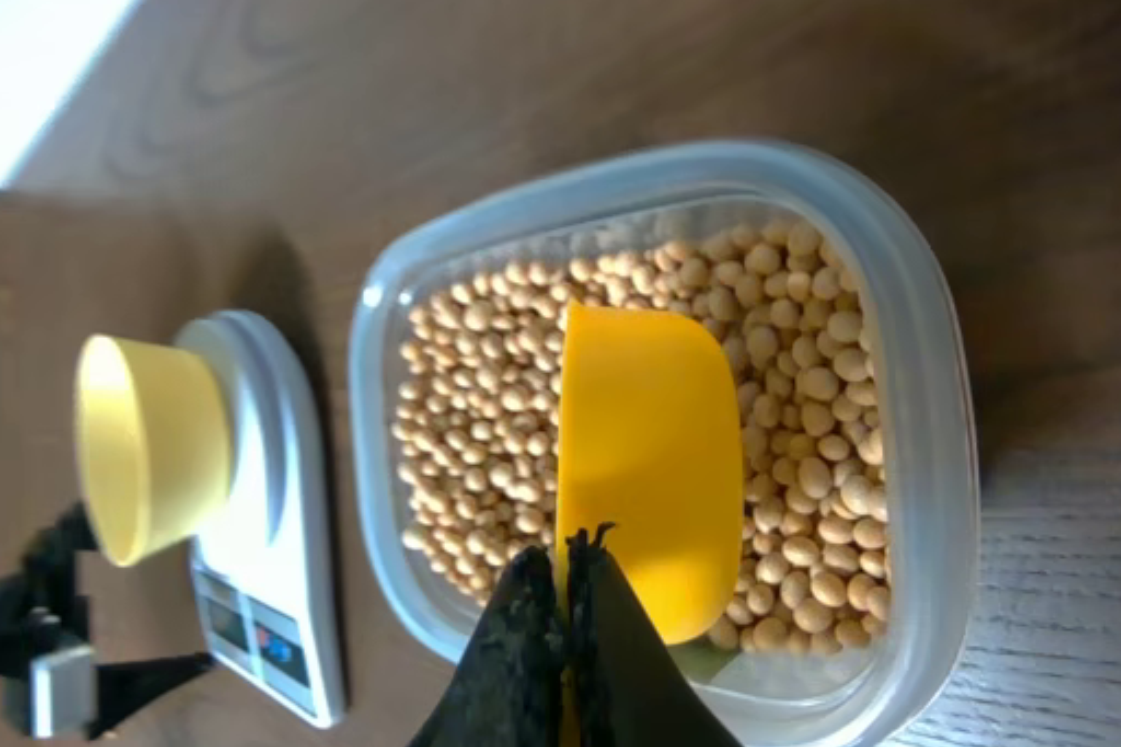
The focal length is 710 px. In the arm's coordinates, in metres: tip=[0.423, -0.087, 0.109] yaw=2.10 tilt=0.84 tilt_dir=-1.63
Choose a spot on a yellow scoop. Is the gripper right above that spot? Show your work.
Yellow scoop: pixel (653, 452)
Spot straight below the gripper: (780, 528)
Gap right in the image ~ 0.002 m
Gap up in the image ~ 0.021 m
Image right, in the arm's axes = (cos(yaw), sin(yaw)) = (cos(2.10), sin(2.10)) = (-0.505, 0.863)
Image up, in the arm's axes = (-sin(yaw), cos(yaw)) = (-0.863, -0.505)
Move = gap right * image right + gap up * image up = 0.002 * (-0.505, 0.863) + 0.021 * (-0.863, -0.505) = (-0.019, -0.009) m
Goal = tip + move = (0.423, -0.087) + (-0.019, -0.009) = (0.404, -0.096) m
Length of the move = sqrt((-0.019)**2 + (-0.009)**2) = 0.021 m
Lined up (within 0.02 m)? 0.021 >= 0.02, so no
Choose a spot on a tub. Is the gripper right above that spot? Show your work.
Tub: pixel (931, 408)
Spot straight below the gripper: (780, 528)
Gap right in the image ~ 0.035 m
Gap up in the image ~ 0.028 m
Image right, in the arm's axes = (cos(yaw), sin(yaw)) = (cos(2.10), sin(2.10)) = (-0.505, 0.863)
Image up, in the arm's axes = (-sin(yaw), cos(yaw)) = (-0.863, -0.505)
Move = gap right * image right + gap up * image up = 0.035 * (-0.505, 0.863) + 0.028 * (-0.863, -0.505) = (-0.042, 0.016) m
Goal = tip + move = (0.423, -0.087) + (-0.042, 0.016) = (0.381, -0.071) m
Length of the move = sqrt((-0.042)**2 + 0.016**2) = 0.045 m
Lined up (within 0.02 m)? 0.045 >= 0.02, so no
